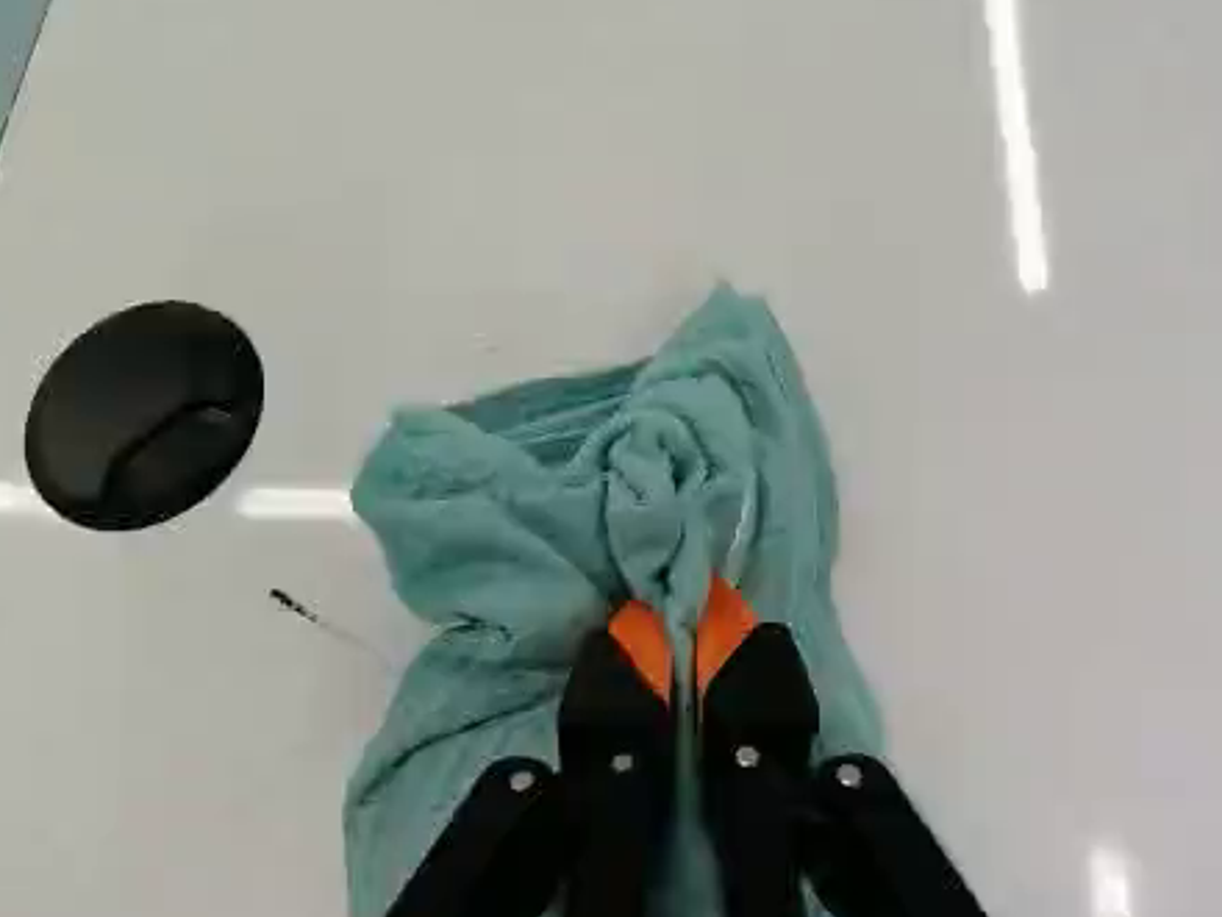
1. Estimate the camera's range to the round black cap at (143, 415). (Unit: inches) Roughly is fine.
~9 inches
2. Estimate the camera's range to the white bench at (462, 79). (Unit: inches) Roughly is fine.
~11 inches
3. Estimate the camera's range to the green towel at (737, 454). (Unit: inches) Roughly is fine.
~7 inches
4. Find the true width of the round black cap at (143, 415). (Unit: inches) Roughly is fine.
~4 inches
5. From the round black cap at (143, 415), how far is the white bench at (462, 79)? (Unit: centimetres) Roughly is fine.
~18 centimetres
